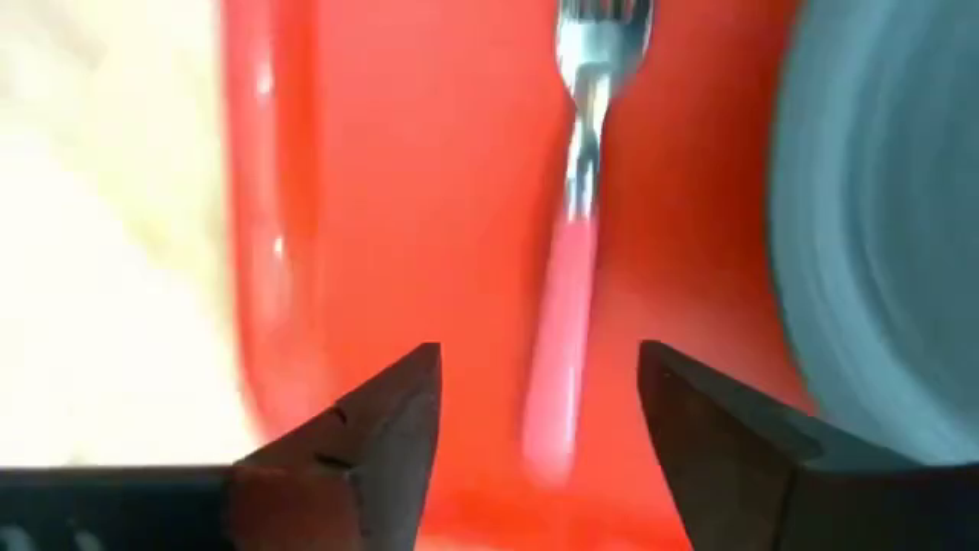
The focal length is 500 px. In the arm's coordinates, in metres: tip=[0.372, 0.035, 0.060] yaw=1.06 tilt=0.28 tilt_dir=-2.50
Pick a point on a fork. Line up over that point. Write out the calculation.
Fork: at (569, 245)
Where the gripper would land: (574, 294)
Error right in the image ≈ -0.003 m
Error up in the image ≈ 0.016 m
Image right, in the arm's axes = (cos(yaw), sin(yaw)) = (cos(1.06), sin(1.06)) = (0.489, 0.872)
Image up, in the arm's axes = (-sin(yaw), cos(yaw)) = (-0.872, 0.489)
Move = error right × image right + error up × image up = -0.003 × (0.489, 0.872) + 0.016 × (-0.872, 0.489) = (-0.015, 0.005) m
Target = tip + move = (0.372, 0.035) + (-0.015, 0.005) = (0.357, 0.040) m
Length of the move = √((-0.015)² + 0.005²) = 0.016 m
Already lined up (within 0.02 m)? 0.016 < 0.02, so yes
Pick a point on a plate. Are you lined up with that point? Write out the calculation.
Plate: at (880, 230)
Where the gripper would land: (574, 294)
Error right in the image ≈ 0.081 m
Error up in the image ≈ 0.026 m
Image right, in the arm's axes = (cos(yaw), sin(yaw)) = (cos(1.06), sin(1.06)) = (0.489, 0.872)
Image up, in the arm's axes = (-sin(yaw), cos(yaw)) = (-0.872, 0.489)
Move = error right × image right + error up × image up = 0.081 × (0.489, 0.872) + 0.026 × (-0.872, 0.489) = (0.017, 0.083) m
Target = tip + move = (0.372, 0.035) + (0.017, 0.083) = (0.389, 0.118) m
Length of the move = √(0.017² + 0.083²) = 0.085 m
Lined up (within 0.02 m)? 0.085 ≥ 0.02, so no
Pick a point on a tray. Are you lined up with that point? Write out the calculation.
Tray: at (390, 169)
Where the gripper would land: (574, 294)
Error right in the image ≈ -0.065 m
Error up in the image ≈ 0.039 m
Image right, in the arm's axes = (cos(yaw), sin(yaw)) = (cos(1.06), sin(1.06)) = (0.489, 0.872)
Image up, in the arm's axes = (-sin(yaw), cos(yaw)) = (-0.872, 0.489)
Move = error right × image right + error up × image up = -0.065 × (0.489, 0.872) + 0.039 × (-0.872, 0.489) = (-0.066, -0.038) m
Target = tip + move = (0.372, 0.035) + (-0.066, -0.038) = (0.306, -0.003) m
Length of the move = √((-0.066)² + (-0.038)²) = 0.076 m
Lined up (within 0.02 m)? 0.076 ≥ 0.02, so no
